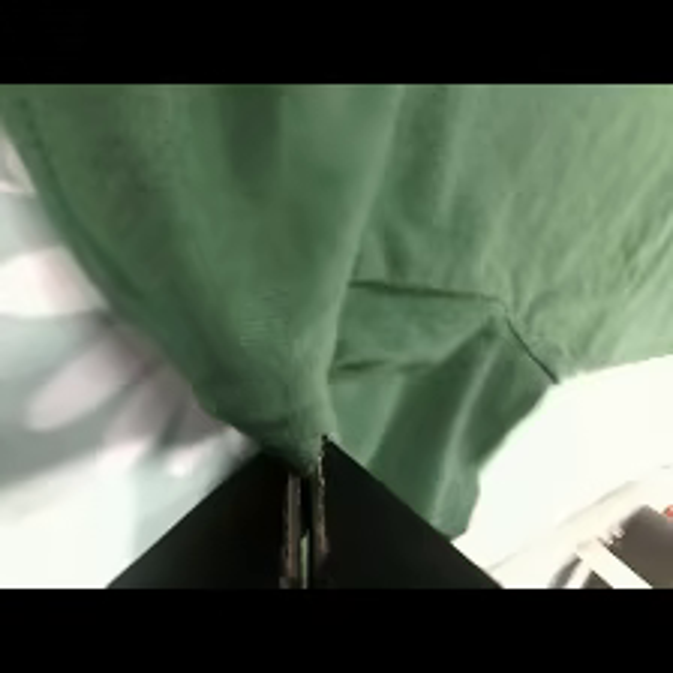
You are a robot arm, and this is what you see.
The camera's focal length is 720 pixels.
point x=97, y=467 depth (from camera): 15.1 cm
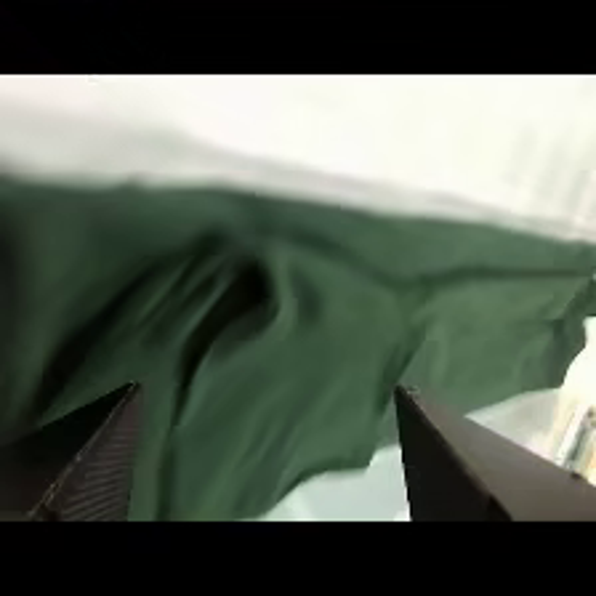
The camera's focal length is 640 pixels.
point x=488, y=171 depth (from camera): 40.7 cm
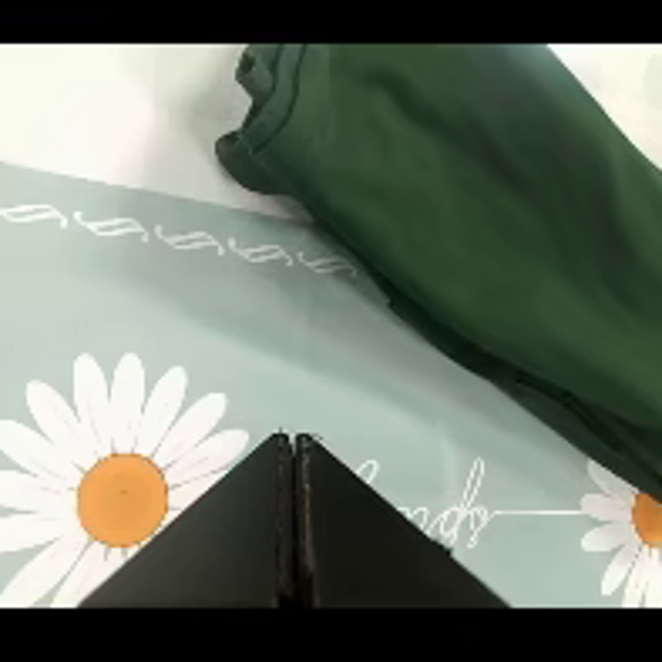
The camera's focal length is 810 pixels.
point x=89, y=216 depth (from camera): 33.5 cm
